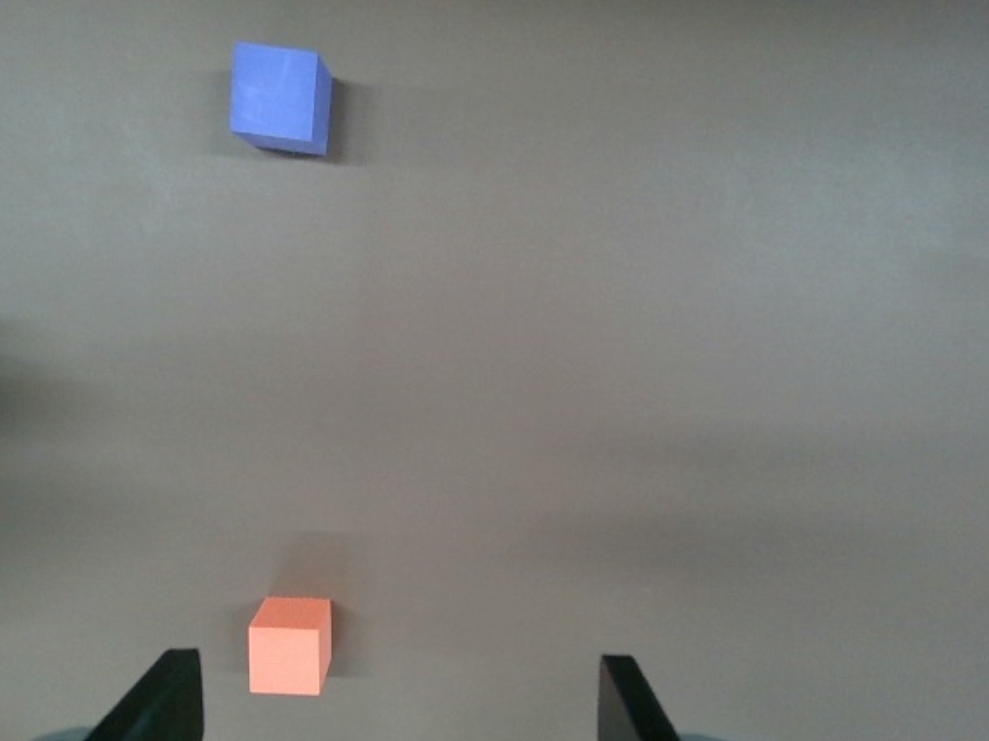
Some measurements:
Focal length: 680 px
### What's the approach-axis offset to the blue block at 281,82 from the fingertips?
around 347 mm

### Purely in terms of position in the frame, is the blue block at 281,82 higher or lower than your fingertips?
higher

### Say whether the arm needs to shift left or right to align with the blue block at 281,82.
left

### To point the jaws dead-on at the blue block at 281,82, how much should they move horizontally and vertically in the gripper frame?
left by 106 mm; up by 263 mm

